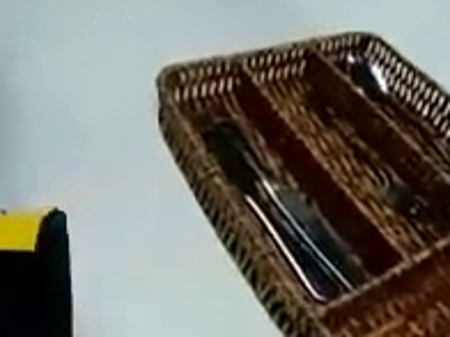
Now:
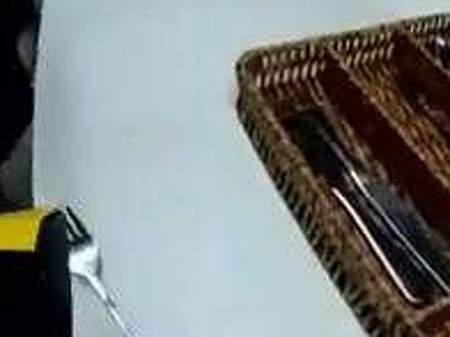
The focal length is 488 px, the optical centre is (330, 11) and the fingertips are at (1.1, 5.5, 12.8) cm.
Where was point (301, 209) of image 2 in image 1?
[216, 214]
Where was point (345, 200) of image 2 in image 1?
[257, 206]
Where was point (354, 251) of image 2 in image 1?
[262, 252]
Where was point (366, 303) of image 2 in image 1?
[275, 300]
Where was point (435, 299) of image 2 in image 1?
[338, 296]
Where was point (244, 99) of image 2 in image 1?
[163, 112]
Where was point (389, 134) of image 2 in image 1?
[297, 146]
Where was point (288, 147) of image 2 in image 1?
[203, 157]
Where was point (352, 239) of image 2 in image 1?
[261, 241]
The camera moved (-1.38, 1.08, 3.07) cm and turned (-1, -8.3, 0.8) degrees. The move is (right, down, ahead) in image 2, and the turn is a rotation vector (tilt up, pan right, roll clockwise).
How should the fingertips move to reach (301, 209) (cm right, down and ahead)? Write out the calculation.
Same point in image 1: (216, 214)
Lens distortion: too large to triangulate
Estimated depth ≈ 30.9 cm
Right of the camera ≈ -1.9 cm
Down from the camera ≈ 13.4 cm
From the fingertips = (right, down, depth) − fingertips = (-1.9, 13.4, 30.9) − (1.1, 5.5, 12.8) = (-3.0, 7.9, 18.1) cm
Between the fingers? no
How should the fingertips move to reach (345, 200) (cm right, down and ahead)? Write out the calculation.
Same point in image 1: (257, 206)
Lens distortion: too large to triangulate
Estimated depth ≈ 33.1 cm
Right of the camera ≈ 1.1 cm
Down from the camera ≈ 13.6 cm
From the fingertips = (right, down, depth) − fingertips = (1.1, 13.6, 33.1) − (1.1, 5.5, 12.8) = (0.0, 8.1, 20.3) cm
Between the fingers? no
